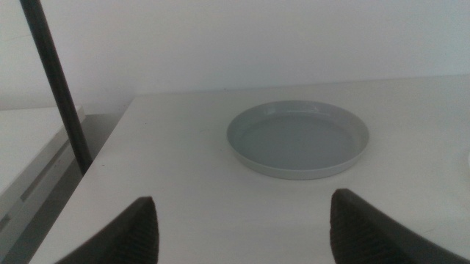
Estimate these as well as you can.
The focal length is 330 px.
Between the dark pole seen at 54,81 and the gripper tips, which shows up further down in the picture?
the gripper tips
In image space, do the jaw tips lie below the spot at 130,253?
no
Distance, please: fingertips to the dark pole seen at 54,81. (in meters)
0.363 m
